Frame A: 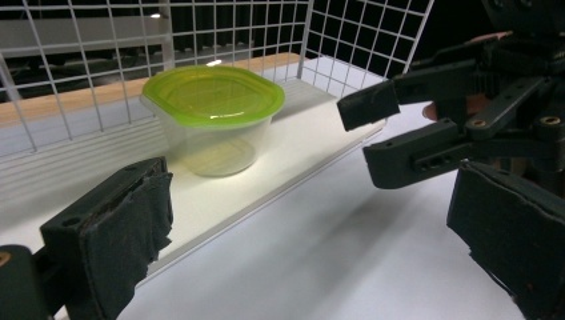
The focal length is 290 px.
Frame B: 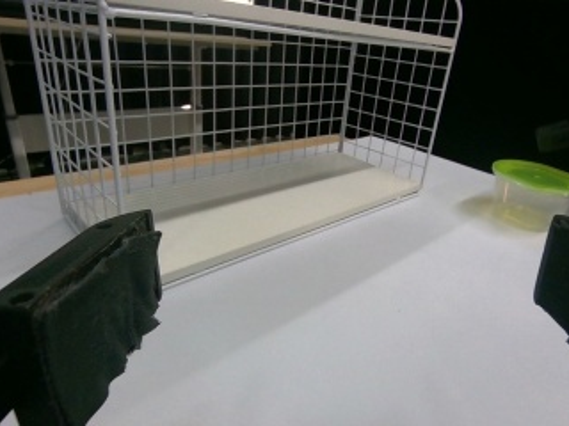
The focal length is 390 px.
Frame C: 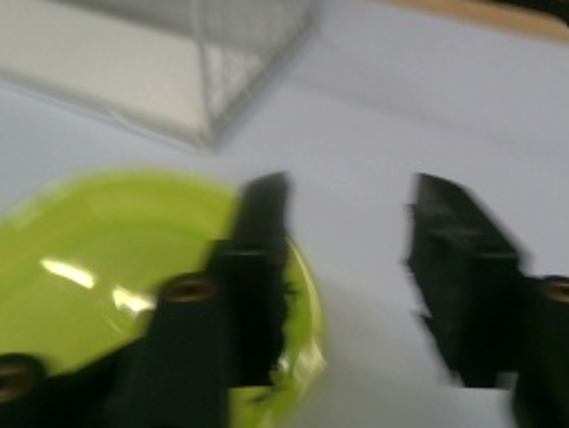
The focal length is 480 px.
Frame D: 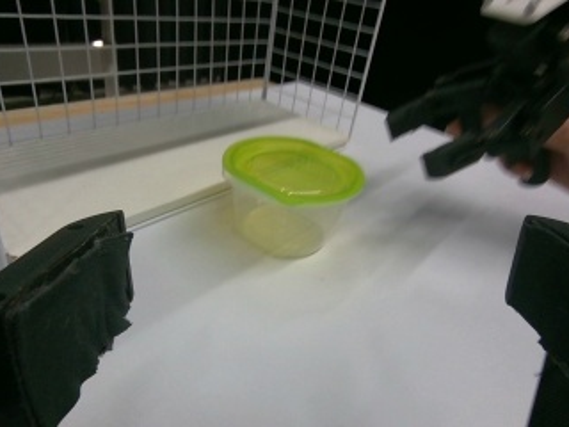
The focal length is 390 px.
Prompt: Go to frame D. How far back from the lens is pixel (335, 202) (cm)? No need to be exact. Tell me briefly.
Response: Depth: 26 centimetres.

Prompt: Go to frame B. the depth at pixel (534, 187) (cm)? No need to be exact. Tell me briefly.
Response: About 42 centimetres from the camera.

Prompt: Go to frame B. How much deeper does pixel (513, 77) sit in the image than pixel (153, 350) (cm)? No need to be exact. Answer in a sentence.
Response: My estimate is 51 centimetres.

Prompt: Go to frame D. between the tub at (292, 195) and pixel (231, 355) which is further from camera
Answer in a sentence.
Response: The tub at (292, 195) is further away.

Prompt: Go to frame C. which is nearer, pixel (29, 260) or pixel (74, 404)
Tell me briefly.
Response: pixel (74, 404)

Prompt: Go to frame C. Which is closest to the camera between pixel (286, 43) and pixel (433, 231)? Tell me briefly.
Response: Closer: pixel (433, 231)

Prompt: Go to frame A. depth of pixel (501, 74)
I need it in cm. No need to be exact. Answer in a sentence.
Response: The depth is 16 centimetres.

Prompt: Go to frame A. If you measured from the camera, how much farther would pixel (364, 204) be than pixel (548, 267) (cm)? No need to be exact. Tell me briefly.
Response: 20 centimetres farther.

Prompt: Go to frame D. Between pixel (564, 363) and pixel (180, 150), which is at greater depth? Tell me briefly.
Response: Probably pixel (180, 150).

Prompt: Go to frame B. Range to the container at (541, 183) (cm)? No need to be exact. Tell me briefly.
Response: Looks like 46 centimetres.

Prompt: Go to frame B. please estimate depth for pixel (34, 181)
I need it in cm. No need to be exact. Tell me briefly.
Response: Close to 47 centimetres.

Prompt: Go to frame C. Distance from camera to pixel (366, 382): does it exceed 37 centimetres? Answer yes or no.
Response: No.

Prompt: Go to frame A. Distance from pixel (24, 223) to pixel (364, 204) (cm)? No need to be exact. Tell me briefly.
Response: Looks like 25 centimetres.

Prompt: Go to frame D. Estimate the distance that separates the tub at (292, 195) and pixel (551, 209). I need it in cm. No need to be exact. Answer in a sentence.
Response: My estimate is 36 centimetres.

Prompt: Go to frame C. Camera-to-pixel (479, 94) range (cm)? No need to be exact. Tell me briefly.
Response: Roughly 31 centimetres from the viewpoint.

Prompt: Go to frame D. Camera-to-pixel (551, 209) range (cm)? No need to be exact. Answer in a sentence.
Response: It's about 45 centimetres away.

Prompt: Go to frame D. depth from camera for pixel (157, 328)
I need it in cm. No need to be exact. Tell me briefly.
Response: 22 centimetres.

